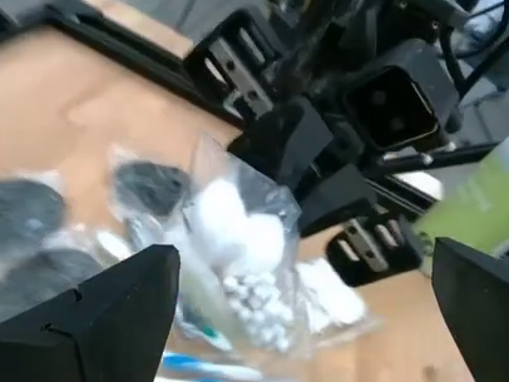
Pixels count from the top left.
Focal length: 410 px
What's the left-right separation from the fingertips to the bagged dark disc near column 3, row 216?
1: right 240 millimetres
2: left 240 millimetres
2
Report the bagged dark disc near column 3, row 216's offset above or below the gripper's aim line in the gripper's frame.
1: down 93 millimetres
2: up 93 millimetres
1
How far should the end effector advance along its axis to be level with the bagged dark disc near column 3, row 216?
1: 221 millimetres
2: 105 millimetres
1
